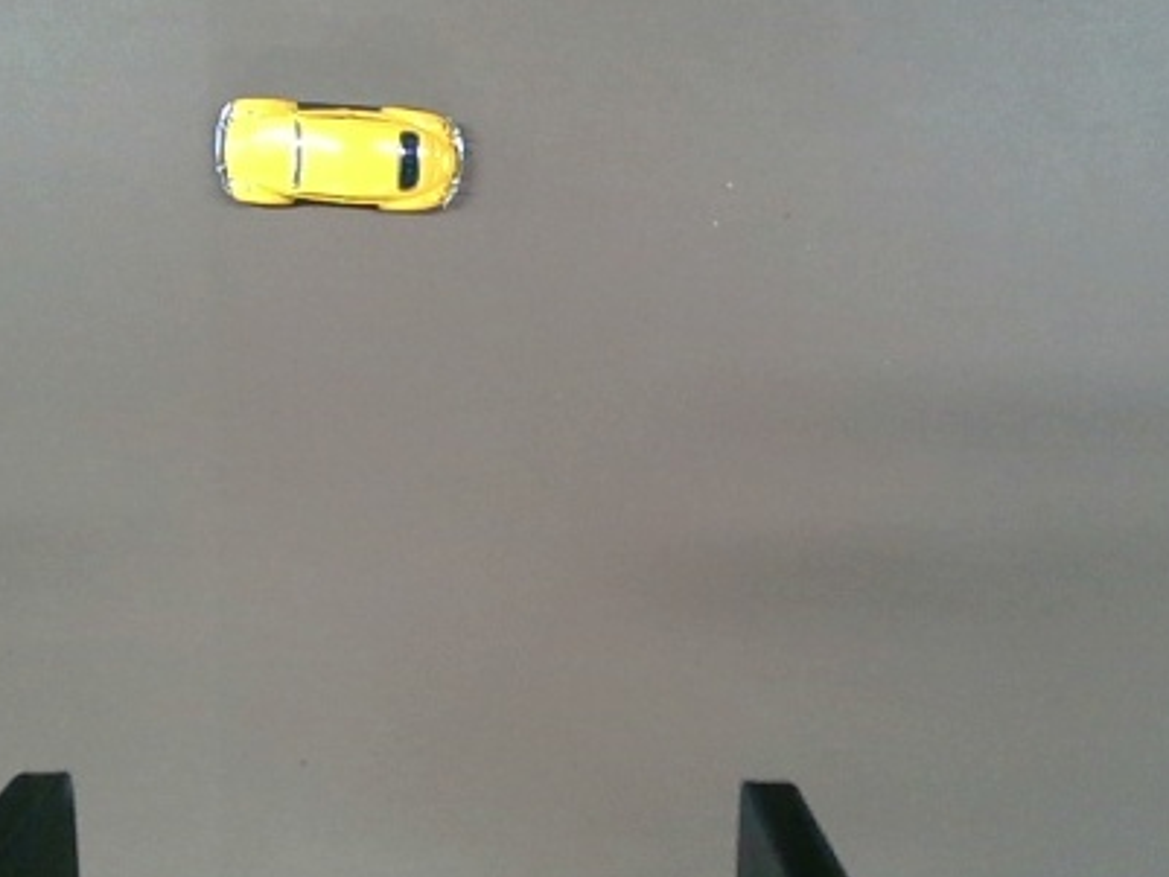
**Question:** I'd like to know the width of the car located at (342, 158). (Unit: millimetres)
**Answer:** Around 44 millimetres

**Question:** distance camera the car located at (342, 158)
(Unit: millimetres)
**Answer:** Around 499 millimetres

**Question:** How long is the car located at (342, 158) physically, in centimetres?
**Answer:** Around 11.4 centimetres

